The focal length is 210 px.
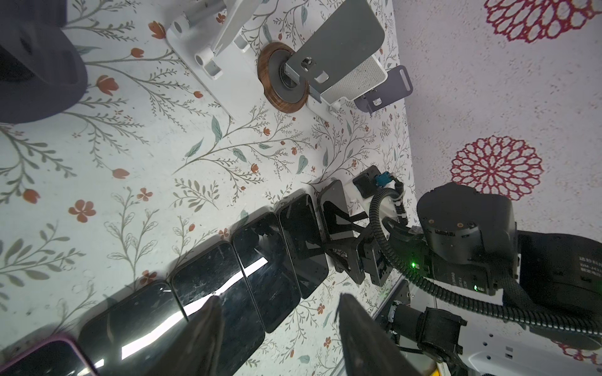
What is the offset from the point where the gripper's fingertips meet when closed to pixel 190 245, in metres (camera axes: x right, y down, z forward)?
(-0.101, 0.010, 0.138)

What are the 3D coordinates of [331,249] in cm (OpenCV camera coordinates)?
(8.1, 10.1, 35.6)

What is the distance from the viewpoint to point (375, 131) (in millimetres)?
490

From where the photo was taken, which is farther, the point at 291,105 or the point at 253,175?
the point at 291,105

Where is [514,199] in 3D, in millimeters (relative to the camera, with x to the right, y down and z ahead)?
(595, 32, 538)

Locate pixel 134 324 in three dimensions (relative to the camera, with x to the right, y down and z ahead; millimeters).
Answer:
(-135, 118, 191)

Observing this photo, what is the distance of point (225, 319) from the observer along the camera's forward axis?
0.248 metres

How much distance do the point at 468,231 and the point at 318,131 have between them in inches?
9.67

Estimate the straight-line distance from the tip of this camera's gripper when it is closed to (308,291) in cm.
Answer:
26.8

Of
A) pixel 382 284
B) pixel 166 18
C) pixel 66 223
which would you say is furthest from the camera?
pixel 382 284

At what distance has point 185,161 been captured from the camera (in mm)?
230

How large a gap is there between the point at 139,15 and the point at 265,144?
0.585 feet

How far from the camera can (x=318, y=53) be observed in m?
0.237

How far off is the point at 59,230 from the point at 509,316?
38.4cm

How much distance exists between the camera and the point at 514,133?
0.506 meters

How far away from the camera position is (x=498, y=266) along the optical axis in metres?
0.193

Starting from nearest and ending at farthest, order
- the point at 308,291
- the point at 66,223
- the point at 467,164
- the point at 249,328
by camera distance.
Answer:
1. the point at 66,223
2. the point at 249,328
3. the point at 308,291
4. the point at 467,164

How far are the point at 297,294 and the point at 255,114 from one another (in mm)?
256

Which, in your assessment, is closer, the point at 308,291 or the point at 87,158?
the point at 87,158

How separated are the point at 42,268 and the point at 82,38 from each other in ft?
0.591

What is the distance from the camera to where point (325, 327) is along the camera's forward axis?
1.227 feet

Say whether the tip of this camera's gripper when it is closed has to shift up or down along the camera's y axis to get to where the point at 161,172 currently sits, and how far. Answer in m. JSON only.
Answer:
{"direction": "up", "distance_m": 0.064}

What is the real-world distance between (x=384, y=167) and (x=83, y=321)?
0.560 m

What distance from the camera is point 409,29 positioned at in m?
0.594

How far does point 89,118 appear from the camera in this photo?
0.593 ft

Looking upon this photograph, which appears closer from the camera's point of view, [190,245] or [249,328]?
[190,245]

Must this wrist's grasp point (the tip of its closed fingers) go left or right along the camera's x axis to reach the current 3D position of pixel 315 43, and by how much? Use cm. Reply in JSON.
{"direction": "right", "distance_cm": 3.5}
